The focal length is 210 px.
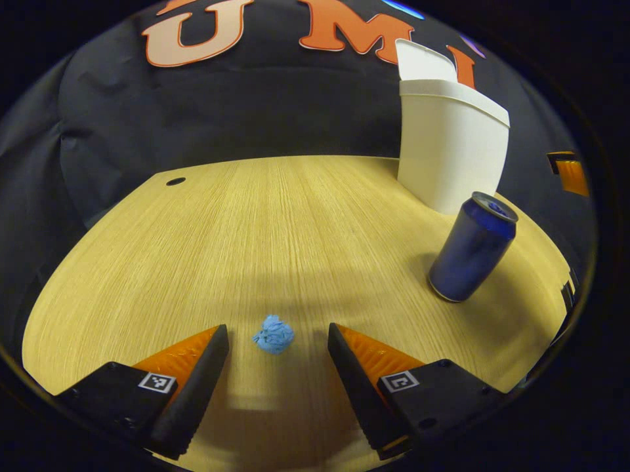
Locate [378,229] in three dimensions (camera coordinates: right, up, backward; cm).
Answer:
(8.4, 0.9, -26.7)

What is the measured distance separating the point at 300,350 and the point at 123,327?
0.567 feet

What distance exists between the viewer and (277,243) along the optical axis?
0.23 metres

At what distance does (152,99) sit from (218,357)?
580 mm

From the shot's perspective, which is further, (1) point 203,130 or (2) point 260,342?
(1) point 203,130

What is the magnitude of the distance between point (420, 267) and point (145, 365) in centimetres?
26.1

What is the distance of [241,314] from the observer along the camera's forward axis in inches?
6.25

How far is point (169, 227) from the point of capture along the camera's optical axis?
24.8cm

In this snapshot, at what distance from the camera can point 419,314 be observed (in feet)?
0.55

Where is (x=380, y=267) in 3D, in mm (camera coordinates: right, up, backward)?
(70, -37, -215)

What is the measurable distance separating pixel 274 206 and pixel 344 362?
25.0 cm

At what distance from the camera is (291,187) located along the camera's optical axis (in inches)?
13.81

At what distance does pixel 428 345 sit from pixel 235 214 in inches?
11.55

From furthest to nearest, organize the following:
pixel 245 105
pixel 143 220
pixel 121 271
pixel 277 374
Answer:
pixel 245 105
pixel 143 220
pixel 121 271
pixel 277 374

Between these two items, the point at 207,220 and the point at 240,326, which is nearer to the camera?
the point at 240,326

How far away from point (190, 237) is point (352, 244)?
0.20m

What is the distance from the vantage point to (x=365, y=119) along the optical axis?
0.45 metres

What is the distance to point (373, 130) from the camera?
0.48 meters

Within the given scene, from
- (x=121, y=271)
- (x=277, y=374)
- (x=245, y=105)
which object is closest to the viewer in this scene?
(x=277, y=374)

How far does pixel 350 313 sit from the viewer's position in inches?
6.64

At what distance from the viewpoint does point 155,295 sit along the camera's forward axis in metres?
0.16

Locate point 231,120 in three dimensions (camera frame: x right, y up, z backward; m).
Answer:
(-0.178, 0.308, -0.389)

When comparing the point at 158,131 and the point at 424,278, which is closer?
the point at 424,278
